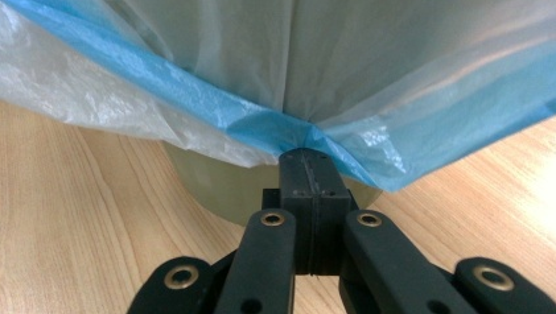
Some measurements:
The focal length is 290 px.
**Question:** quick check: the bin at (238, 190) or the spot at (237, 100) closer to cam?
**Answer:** The spot at (237, 100) is the nearer one.

